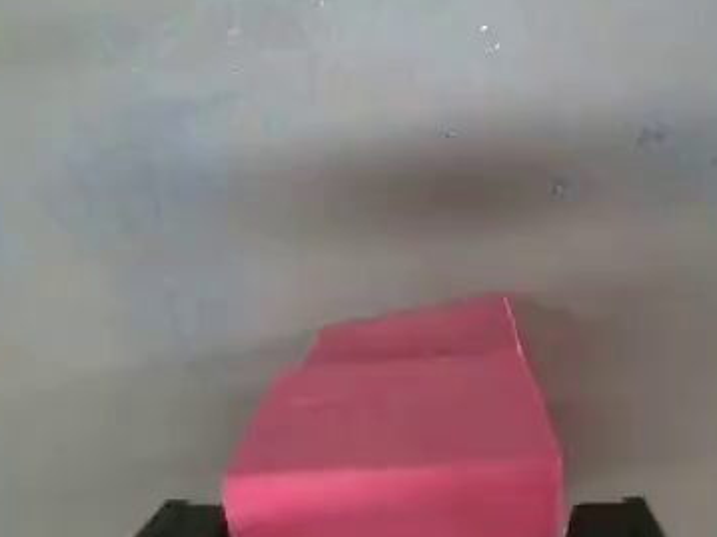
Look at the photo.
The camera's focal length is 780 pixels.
What is the distance between the camera and the surface at (584, 120)?

0.236m

Which is at a greater distance from the camera, the surface at (500, 60) or the surface at (16, 508)?

The surface at (16, 508)

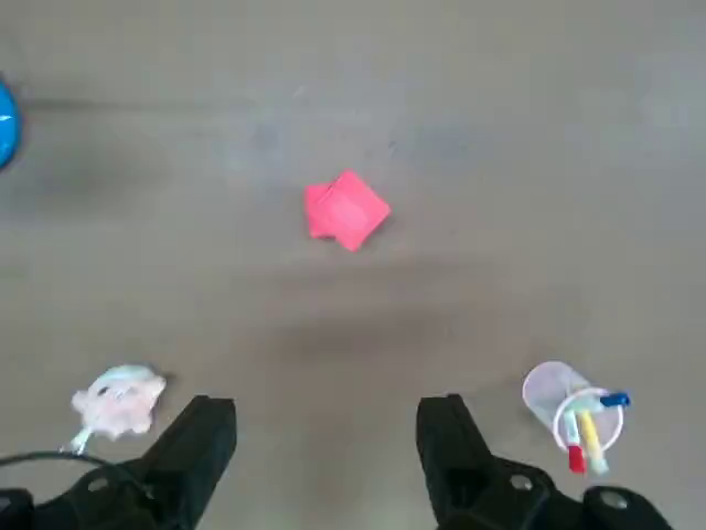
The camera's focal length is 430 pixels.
What is the distance between the camera and the surface at (323, 34)?

0.512m

Which is at a greater distance from the camera, the red block seen at (344, 211) or the surface at (57, 300)?

The surface at (57, 300)

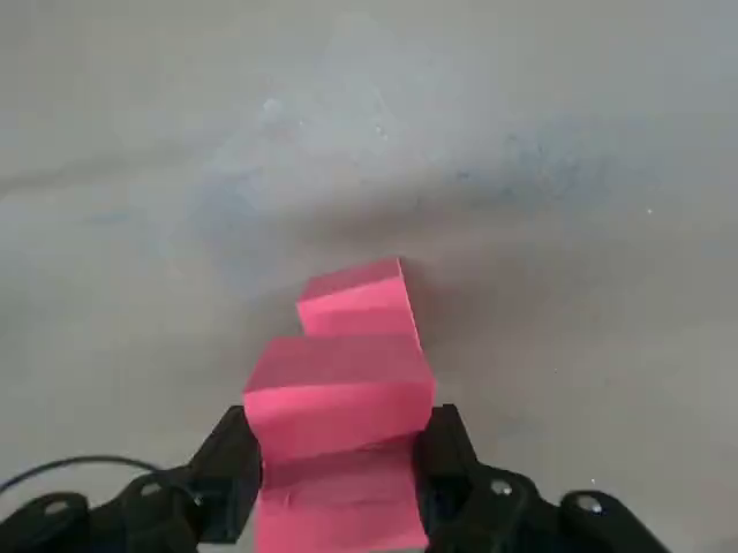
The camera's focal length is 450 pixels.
What is the distance between the camera and the surface at (593, 83)?

0.278m

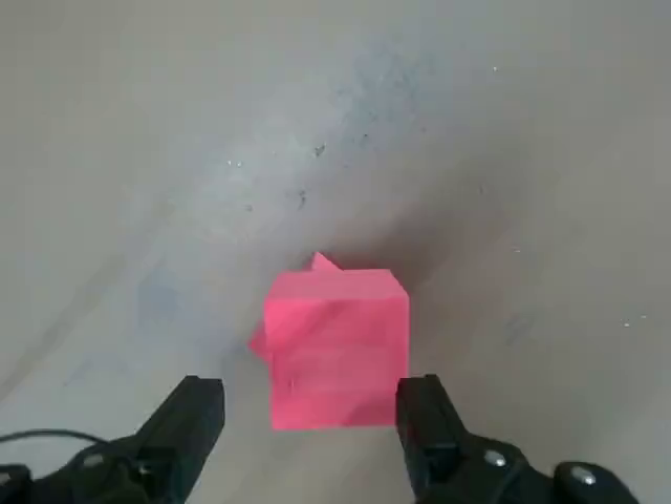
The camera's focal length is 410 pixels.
What is the distance between the camera and the block seen at (336, 347)?

0.173m

